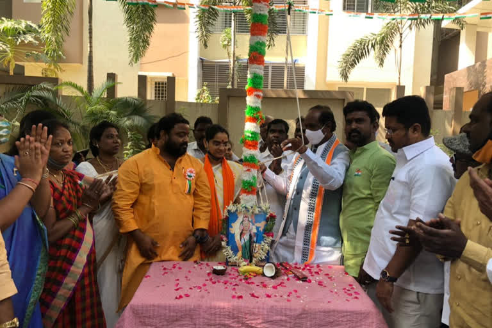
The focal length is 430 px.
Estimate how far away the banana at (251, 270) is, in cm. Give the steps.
Endpoints: (238, 269), (262, 269)
Real size ≈ 17.0 cm
Apparent size = 262 - 238 = 24 px
Depth = focal length · real size / apparent size = 430 · 17.0 / 24 = 304.6 cm
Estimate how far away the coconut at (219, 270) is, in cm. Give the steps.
Endpoints: (212, 269), (226, 269)
Real size ≈ 10.2 cm
Apparent size = 226 - 212 = 14 px
Depth = focal length · real size / apparent size = 430 · 10.2 / 14 = 313.3 cm
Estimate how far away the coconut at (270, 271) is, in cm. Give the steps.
Endpoints: (269, 262), (269, 277)
Real size ≈ 10.6 cm
Apparent size = 277 - 262 = 15 px
Depth = focal length · real size / apparent size = 430 · 10.6 / 15 = 303.9 cm
